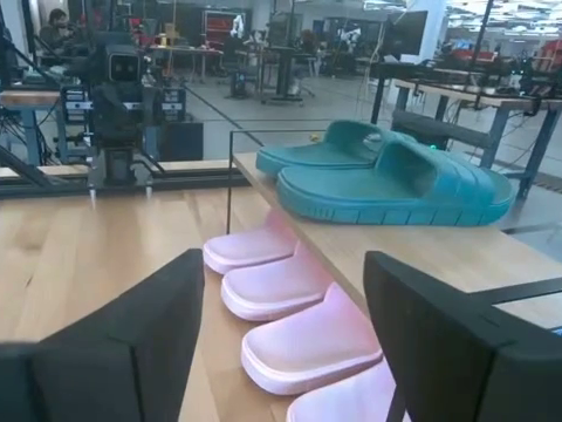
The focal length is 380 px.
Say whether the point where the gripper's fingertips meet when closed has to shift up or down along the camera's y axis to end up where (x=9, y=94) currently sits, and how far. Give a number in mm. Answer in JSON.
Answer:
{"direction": "up", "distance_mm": 566}

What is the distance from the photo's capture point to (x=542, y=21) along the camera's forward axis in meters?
3.618

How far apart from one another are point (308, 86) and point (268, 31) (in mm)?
756

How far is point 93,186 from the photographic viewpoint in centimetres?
71.6

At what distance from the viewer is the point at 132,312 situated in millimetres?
66

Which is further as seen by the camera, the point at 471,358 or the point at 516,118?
the point at 516,118

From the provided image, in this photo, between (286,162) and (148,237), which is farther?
(148,237)

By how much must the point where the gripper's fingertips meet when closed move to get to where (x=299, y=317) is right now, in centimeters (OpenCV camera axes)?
(1.9, 10.2, 32.6)

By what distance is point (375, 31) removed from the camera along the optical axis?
433.0cm

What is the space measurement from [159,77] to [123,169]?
22.1 cm

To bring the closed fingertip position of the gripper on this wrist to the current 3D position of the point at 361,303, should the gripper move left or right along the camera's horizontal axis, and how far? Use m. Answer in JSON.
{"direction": "right", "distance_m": 0.053}

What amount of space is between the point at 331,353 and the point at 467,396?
1.136 ft

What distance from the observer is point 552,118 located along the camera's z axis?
340.2 cm

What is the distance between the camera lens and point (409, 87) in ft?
12.669

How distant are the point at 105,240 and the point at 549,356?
608mm

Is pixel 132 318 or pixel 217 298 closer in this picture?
pixel 132 318

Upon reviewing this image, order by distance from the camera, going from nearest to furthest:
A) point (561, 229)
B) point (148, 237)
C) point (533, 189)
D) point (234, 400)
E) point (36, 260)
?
1. point (234, 400)
2. point (36, 260)
3. point (148, 237)
4. point (561, 229)
5. point (533, 189)

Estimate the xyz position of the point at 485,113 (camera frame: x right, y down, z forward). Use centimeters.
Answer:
(175.3, -84.4, 342.8)

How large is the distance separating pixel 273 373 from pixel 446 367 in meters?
0.310

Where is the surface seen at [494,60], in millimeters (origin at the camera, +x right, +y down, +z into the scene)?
(1946, -1378, 3639)

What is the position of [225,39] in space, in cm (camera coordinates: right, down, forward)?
(-61.1, -187.0, 408.6)

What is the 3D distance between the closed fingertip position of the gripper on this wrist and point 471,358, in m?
0.054

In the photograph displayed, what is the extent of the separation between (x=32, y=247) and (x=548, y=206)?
399.1 centimetres

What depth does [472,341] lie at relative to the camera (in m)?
0.066

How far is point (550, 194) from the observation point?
3.797 meters

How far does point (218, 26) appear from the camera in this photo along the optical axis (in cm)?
402.1

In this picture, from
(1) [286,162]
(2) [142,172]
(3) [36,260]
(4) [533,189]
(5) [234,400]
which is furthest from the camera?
(4) [533,189]
